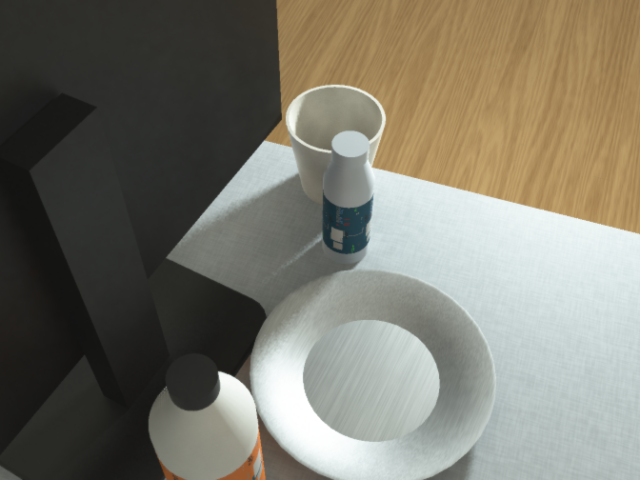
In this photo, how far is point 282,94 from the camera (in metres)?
2.174

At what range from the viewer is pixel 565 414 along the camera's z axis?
61.4 cm

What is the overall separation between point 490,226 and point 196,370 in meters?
0.385

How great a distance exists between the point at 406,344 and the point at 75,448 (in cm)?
27.5

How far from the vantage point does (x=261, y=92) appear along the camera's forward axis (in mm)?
661

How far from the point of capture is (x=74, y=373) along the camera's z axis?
62.3 centimetres

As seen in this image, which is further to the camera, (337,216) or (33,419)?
(337,216)

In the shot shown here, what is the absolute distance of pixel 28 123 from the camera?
414 millimetres

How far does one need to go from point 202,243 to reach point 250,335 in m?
0.119

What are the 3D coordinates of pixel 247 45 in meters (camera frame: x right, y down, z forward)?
(-0.057, -0.153, 0.605)

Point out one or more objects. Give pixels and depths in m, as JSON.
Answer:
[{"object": "bottle", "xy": [205, 424], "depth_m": 0.447}, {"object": "cup", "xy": [325, 122], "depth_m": 0.753}, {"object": "plate", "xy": [372, 376], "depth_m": 0.630}]

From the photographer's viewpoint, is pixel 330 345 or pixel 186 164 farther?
pixel 330 345

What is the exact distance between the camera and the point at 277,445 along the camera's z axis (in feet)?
1.958

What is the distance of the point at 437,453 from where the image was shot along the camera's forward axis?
57.7cm

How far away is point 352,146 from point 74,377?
0.291 metres

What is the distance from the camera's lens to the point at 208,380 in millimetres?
435

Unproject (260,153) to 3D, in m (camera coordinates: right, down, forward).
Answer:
(-0.061, -0.089, 0.793)
